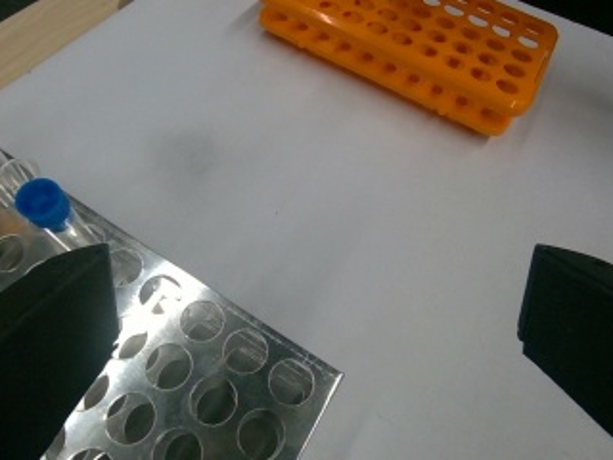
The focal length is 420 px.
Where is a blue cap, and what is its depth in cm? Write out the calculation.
Position in the image: (41, 200)
Edge pixels: (30, 219), (60, 189)
Size in pixels = √((60 - 30)² + (219 - 189)²) = 42 px
Physical size ≈ 1.5 cm
Depth = focal length · physical size / size in pixels = 420 · 1.5 / 42 = 15.0 cm
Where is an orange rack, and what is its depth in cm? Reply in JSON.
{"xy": [458, 52], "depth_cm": 33.3}
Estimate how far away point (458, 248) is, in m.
0.300
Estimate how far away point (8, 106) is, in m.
0.326
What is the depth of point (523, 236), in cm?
31.1
